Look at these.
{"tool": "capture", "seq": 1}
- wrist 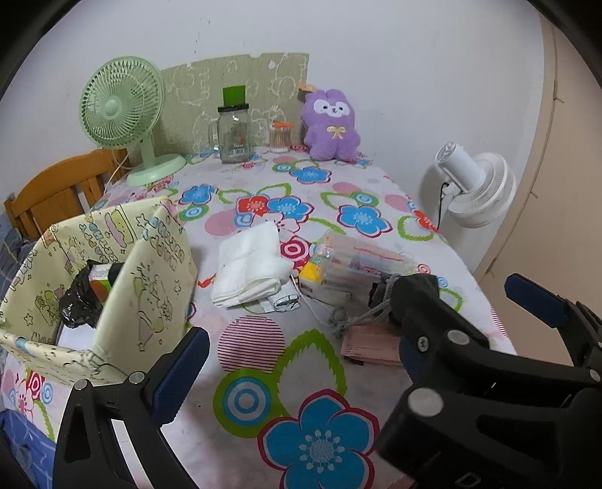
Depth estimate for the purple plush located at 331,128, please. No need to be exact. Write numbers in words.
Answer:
Forty-seven centimetres
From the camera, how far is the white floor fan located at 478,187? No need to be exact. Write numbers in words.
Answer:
Fifty-three centimetres
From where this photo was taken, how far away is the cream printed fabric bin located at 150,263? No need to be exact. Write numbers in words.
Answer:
Thirteen centimetres
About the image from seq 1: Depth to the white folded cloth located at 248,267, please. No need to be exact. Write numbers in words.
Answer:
Twenty centimetres
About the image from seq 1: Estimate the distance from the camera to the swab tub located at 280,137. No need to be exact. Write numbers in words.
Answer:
Fifty-two centimetres
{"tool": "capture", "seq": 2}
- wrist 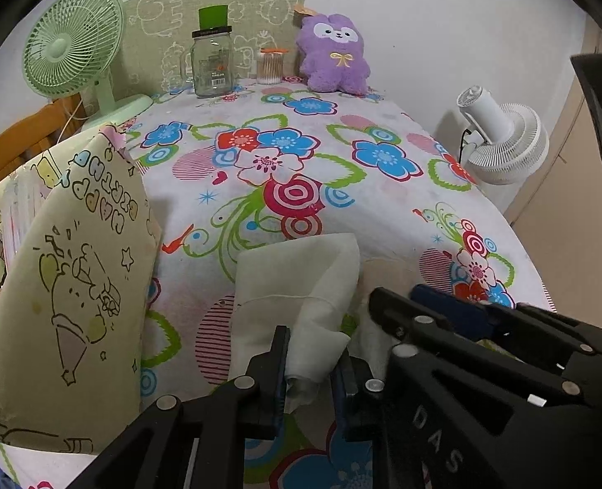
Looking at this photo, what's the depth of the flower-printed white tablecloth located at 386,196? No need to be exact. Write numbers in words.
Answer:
Twenty-two centimetres
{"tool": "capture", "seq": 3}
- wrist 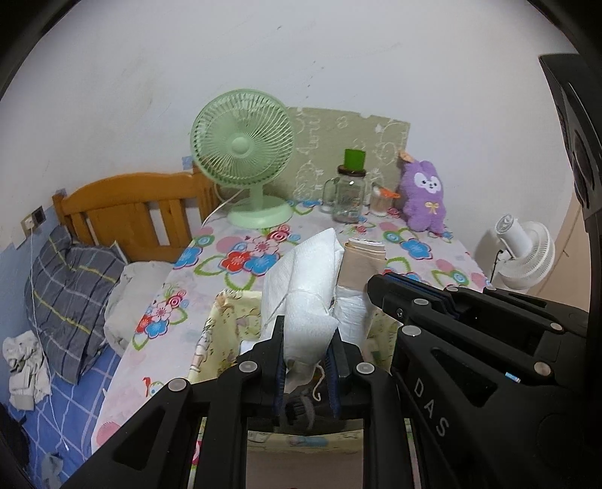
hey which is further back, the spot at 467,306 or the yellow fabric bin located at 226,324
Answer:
The yellow fabric bin located at 226,324
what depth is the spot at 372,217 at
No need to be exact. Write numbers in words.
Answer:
Sixty-two centimetres
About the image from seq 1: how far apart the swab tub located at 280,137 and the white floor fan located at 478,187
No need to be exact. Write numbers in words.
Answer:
Fifty-nine centimetres
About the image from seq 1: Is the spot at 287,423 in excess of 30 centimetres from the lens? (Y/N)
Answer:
N
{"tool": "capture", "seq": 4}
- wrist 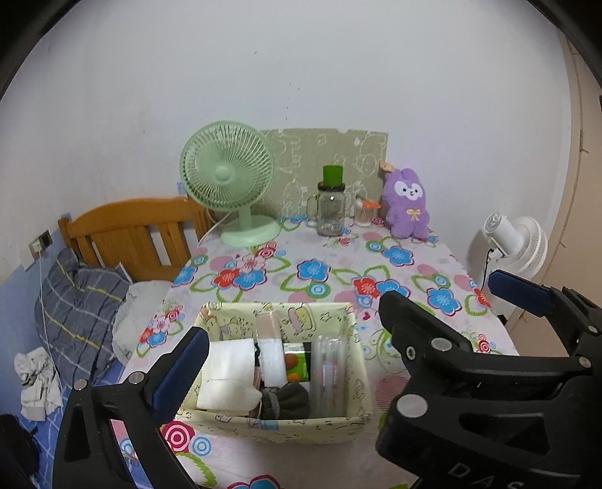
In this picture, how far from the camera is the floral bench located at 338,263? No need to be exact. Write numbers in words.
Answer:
Fifty-two centimetres
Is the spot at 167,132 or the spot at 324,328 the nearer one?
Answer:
The spot at 324,328
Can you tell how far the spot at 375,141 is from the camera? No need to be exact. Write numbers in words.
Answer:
Sixty-one centimetres
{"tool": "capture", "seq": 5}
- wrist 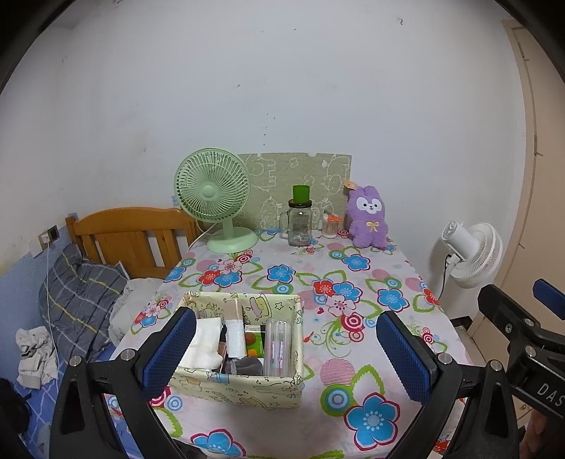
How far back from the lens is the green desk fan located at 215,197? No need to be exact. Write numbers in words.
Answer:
Fifty-four centimetres
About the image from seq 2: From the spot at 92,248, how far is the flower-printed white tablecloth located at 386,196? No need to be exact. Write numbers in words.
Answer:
Twenty-two centimetres
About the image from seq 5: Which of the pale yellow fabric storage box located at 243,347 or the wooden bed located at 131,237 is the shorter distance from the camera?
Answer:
The pale yellow fabric storage box
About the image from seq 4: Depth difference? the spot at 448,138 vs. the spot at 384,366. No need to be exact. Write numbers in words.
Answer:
Twenty-seven centimetres
